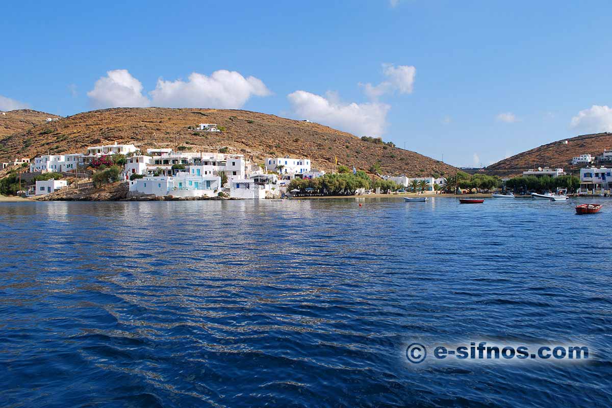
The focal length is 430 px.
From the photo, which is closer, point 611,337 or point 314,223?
point 611,337

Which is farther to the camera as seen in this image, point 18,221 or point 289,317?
point 18,221

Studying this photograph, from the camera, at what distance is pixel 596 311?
1227cm

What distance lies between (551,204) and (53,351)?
8006 centimetres

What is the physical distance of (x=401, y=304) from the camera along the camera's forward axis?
12883 mm

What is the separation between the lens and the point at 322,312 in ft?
40.4

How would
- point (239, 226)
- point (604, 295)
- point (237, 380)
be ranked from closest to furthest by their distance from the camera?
1. point (237, 380)
2. point (604, 295)
3. point (239, 226)

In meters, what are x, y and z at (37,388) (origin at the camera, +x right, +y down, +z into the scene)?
(-4.97, 3.41, 7.99)

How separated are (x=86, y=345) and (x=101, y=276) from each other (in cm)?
780

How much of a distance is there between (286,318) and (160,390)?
4.49 meters

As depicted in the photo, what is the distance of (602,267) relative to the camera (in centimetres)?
1856

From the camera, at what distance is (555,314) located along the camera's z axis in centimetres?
1199

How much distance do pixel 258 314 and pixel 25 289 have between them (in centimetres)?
884

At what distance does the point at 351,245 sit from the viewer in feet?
84.9

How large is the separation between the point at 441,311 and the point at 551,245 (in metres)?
17.1

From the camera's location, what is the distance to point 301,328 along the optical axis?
435 inches

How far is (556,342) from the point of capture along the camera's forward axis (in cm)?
995

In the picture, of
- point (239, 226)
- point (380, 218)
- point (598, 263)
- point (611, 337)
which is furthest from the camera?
point (380, 218)

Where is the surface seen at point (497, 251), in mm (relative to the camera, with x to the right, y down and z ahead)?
(10206, 2541, 23000)

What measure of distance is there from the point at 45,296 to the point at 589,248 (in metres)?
26.1

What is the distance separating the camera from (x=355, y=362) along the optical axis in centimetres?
898

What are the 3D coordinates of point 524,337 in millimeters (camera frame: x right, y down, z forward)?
(5174, 3165, 10242)

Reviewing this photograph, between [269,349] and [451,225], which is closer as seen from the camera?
[269,349]
